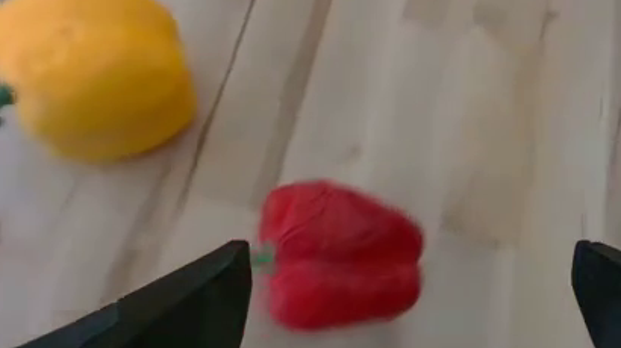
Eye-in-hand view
Query: How far are the fingers' ends from the red pepper seen at (338, 254) (millimetres)? A rough figure will do. Reply in plain English.
Result: About 88 mm.
